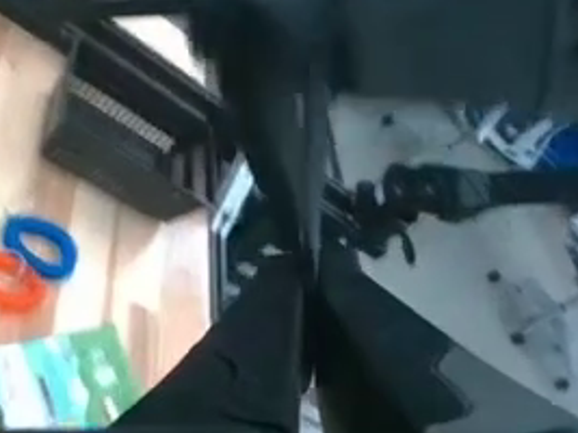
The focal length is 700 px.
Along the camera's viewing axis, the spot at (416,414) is 6.3 cm out.
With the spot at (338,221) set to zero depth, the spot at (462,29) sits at -73.9 cm.
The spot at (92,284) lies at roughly 50.7 cm from the camera.
